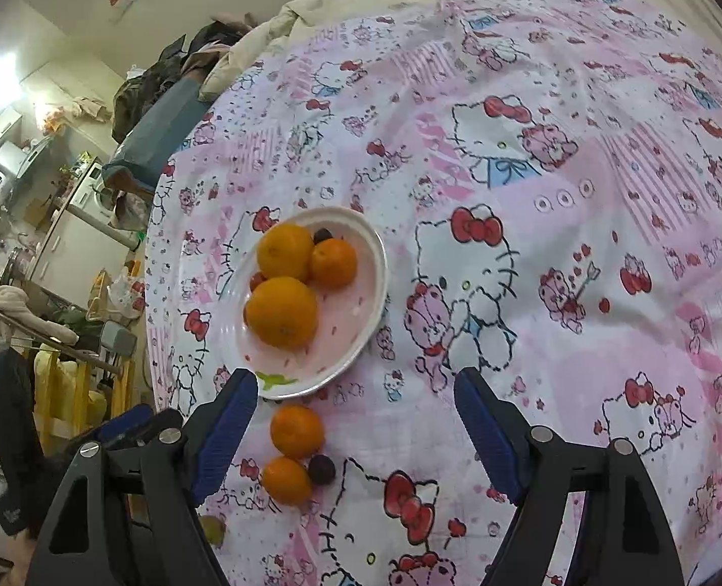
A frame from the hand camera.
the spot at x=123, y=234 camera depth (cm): 209.5
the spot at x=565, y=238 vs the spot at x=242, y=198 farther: spot at x=242, y=198
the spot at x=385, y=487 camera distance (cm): 19.2
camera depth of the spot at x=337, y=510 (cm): 19.9
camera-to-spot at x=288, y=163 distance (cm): 42.0
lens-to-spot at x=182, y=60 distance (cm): 63.1
